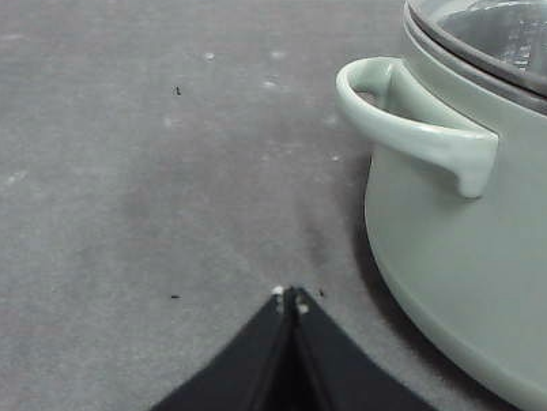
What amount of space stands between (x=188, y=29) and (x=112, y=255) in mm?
368

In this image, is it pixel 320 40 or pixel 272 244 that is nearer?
pixel 272 244

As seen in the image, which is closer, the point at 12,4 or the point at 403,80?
the point at 403,80

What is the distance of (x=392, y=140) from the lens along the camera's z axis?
0.207 meters

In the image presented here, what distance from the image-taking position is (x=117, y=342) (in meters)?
0.283

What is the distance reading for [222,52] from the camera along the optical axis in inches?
22.97

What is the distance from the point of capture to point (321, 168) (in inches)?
16.29

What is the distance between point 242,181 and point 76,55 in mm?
261

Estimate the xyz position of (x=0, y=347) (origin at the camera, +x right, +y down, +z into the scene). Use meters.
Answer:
(-0.120, 0.062, 0.279)

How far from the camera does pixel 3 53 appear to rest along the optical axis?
0.562m

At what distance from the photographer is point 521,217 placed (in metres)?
0.203

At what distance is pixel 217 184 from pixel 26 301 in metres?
0.136

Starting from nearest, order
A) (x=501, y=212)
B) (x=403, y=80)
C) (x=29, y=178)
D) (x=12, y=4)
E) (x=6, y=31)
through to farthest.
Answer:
(x=501, y=212) → (x=403, y=80) → (x=29, y=178) → (x=6, y=31) → (x=12, y=4)

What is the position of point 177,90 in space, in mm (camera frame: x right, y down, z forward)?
(-79, -95, 509)

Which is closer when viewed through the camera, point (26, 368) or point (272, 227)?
point (26, 368)

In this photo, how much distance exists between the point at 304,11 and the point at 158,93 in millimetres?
269

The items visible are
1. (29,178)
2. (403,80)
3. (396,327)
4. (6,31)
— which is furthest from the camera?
(6,31)

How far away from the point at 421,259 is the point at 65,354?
15.9cm

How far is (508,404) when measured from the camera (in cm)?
25.9

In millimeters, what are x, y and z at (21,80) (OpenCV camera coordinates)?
(-208, -103, 514)

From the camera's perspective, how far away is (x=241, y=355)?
0.099 metres

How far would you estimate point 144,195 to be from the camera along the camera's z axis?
0.381 m

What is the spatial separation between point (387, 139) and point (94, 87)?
1.183 feet
